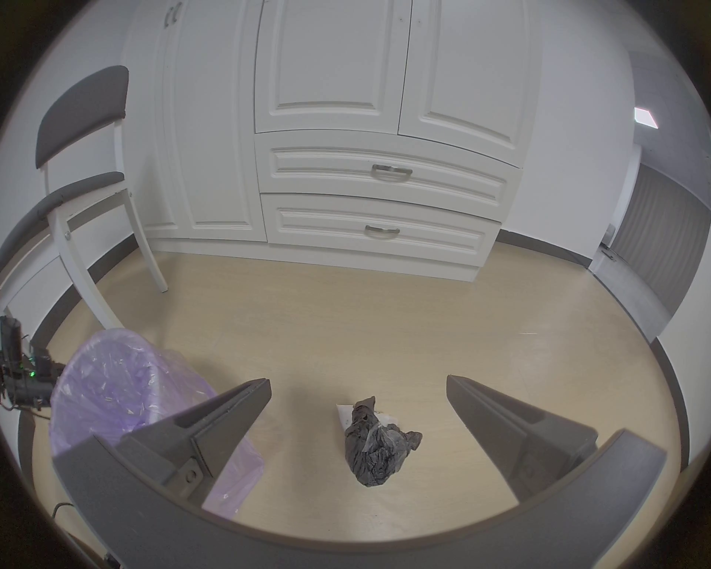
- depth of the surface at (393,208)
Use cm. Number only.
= 54
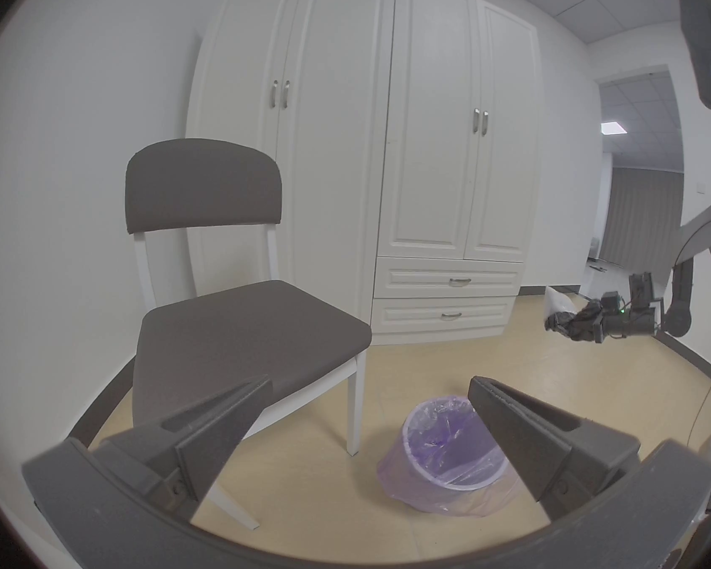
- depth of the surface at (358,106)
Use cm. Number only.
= 65
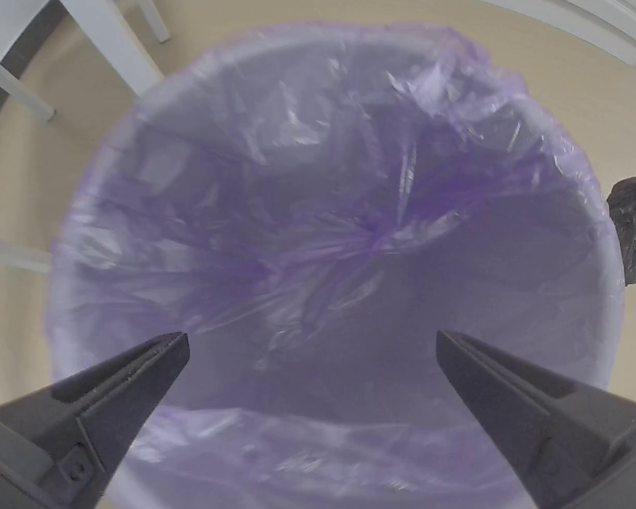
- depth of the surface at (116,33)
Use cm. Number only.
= 12
